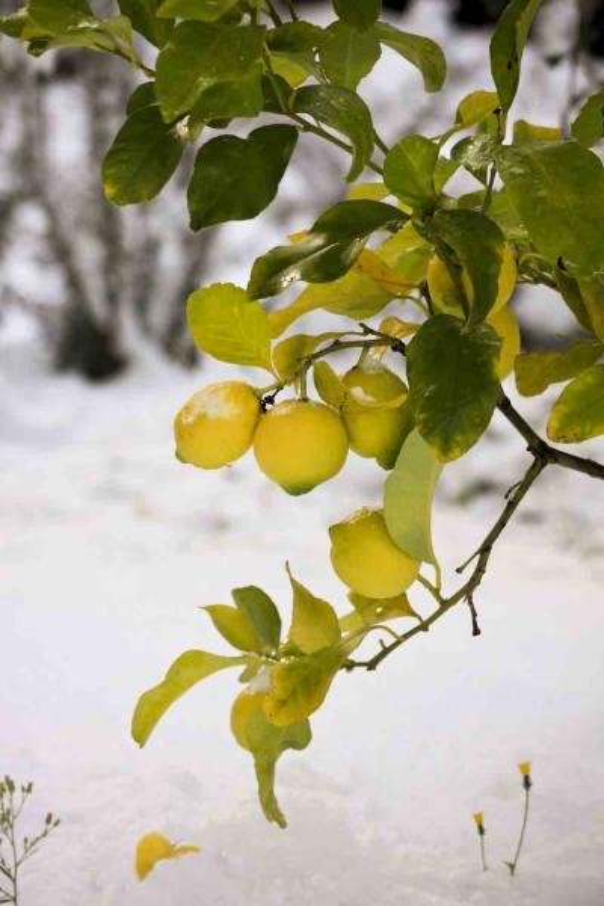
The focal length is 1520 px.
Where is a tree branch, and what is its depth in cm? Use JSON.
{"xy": [473, 577], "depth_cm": 105.6}
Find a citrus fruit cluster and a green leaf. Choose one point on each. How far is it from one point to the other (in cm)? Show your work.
Citrus fruit cluster: pixel (296, 426), depth ~ 97.2 cm
Green leaf: pixel (323, 246), depth ~ 88.9 cm
Difference across the image ~ 10.5 cm
Depth difference = 97.2 - 88.9 = 8.3 cm
Straight-line distance = sqrt(difference across the image**2 + depth difference**2) = sqrt(10.5**2 + 8.3**2) = 13.4 cm
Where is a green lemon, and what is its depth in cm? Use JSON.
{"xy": [376, 412], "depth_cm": 101.7}
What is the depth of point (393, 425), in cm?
102.1
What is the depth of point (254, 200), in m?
0.94
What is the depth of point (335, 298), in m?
0.98
